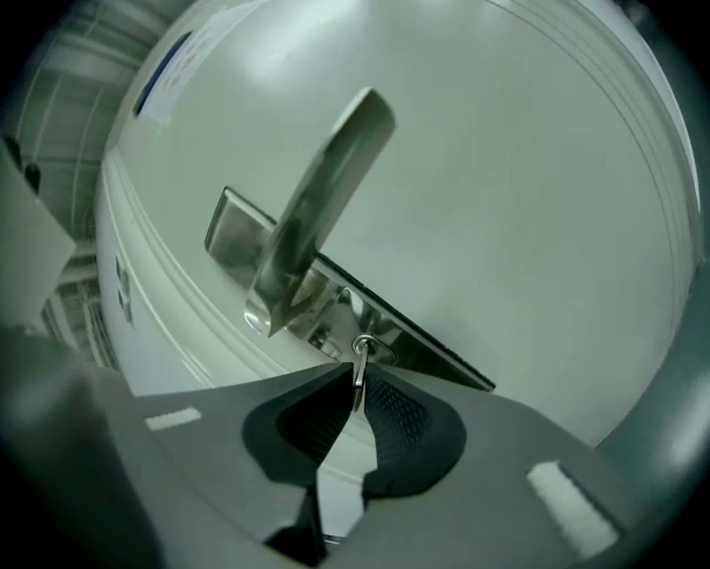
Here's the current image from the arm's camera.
1. Is the gap between the camera and the handle @ column 324, row 205 smaller than 3.4 centimetres? (yes/no)
No.
2. Tell me the distance from the camera to the plate @ column 422, row 346. I need it in cm. Round it.
Around 12 centimetres.
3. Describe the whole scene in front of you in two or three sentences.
A pale door or panel with a shiny metal lever handle and backplate fills most of the view. My gripper's dark, textured fingertips hold a small metal key at the keyhole in the plate. Off to the left there is a dim background with grid-like lines.
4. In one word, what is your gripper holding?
Key
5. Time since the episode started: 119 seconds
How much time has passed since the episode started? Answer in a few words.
119 seconds
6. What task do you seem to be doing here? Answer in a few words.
Using a key in a lock
